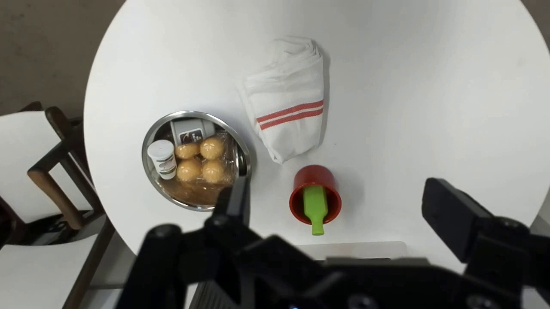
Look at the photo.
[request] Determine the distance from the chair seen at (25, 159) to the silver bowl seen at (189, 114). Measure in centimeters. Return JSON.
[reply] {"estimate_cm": 103.7}
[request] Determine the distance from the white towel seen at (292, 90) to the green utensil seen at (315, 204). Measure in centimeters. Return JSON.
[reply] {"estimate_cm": 19.8}
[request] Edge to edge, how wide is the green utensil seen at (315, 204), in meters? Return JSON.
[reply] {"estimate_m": 0.041}
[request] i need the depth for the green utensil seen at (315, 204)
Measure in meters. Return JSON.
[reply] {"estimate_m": 0.543}
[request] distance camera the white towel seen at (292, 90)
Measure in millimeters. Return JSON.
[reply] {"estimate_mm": 524}
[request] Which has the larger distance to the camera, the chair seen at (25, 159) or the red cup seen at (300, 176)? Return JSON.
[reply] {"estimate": "chair"}
